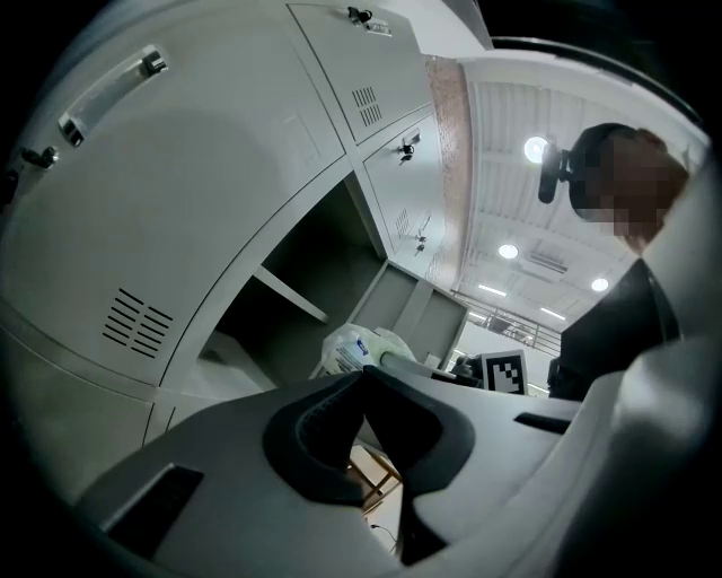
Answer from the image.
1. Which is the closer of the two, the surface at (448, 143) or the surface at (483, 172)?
The surface at (448, 143) is closer.
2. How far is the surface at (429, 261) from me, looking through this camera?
That's 0.769m.
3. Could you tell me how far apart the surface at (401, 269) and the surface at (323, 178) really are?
That's roughly 0.289m.
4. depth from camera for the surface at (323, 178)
I'd say 0.220m.
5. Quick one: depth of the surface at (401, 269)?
The camera is 0.437m from the surface at (401, 269).
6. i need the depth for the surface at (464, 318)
It's 0.397m away.
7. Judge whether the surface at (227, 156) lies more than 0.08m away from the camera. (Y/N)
Y
